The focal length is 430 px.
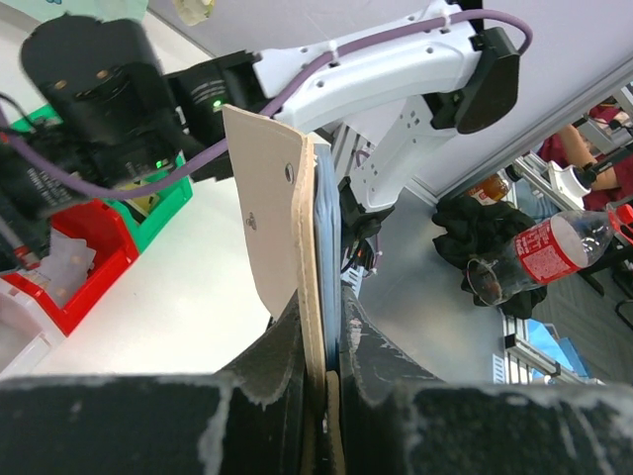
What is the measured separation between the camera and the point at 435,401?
3.3 centimetres

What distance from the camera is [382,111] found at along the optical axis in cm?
89.4

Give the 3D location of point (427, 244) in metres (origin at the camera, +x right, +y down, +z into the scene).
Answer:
(0.236, 0.016, 0.899)

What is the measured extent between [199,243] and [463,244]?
21.91 inches

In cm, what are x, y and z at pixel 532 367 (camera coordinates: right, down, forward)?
(46.5, 28.0, 89.9)

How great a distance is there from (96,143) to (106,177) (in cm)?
3.1

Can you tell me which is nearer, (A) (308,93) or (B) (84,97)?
(B) (84,97)

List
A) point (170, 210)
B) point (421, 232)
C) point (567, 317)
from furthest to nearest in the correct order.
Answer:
point (567, 317), point (421, 232), point (170, 210)

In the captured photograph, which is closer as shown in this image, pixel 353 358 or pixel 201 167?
pixel 353 358

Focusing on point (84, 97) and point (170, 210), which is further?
point (170, 210)

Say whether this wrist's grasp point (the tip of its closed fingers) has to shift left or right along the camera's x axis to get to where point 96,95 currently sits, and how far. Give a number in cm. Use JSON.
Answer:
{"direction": "left", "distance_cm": 12.7}

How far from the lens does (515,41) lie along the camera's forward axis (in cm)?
70.1

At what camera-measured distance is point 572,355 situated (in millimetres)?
2193

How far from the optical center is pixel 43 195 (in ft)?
0.973

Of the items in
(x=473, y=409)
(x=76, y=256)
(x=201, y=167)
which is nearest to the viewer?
(x=473, y=409)

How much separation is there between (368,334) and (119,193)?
0.257 metres

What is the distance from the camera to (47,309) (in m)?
0.406

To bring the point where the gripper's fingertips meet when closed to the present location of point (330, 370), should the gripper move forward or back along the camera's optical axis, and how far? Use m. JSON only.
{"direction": "back", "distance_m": 0.072}

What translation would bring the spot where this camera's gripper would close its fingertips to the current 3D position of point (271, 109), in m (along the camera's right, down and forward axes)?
(-0.036, -0.114, 0.168)

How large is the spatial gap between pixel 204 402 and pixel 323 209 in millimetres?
74

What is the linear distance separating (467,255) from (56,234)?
73.3 centimetres

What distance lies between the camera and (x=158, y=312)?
1.724 ft

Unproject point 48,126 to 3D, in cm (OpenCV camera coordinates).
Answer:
(-18.1, -7.5, 29.4)

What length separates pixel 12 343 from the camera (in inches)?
16.80

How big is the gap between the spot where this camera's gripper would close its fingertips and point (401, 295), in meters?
0.655

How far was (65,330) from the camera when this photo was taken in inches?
16.97

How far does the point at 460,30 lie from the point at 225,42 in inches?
23.89
